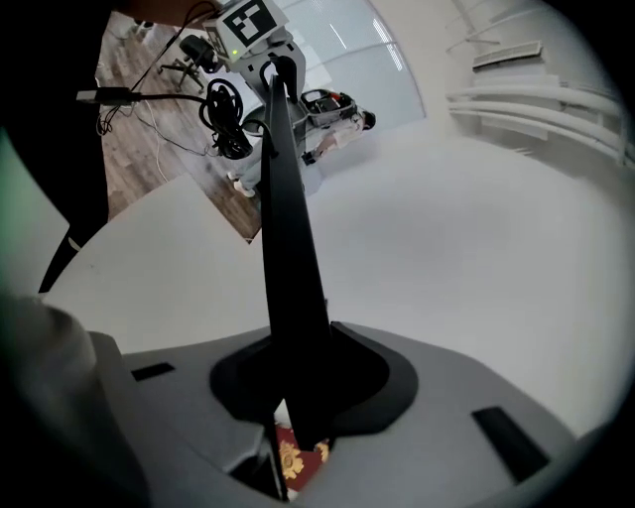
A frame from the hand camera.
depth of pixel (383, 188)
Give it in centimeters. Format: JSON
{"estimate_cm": 96.7}
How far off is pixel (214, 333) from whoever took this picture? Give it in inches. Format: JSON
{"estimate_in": 13.2}
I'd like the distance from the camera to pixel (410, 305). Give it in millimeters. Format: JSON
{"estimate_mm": 394}
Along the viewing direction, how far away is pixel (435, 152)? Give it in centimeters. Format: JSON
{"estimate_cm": 104.9}
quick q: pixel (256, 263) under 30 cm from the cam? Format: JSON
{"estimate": false}
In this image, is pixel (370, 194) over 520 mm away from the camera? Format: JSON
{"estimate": true}
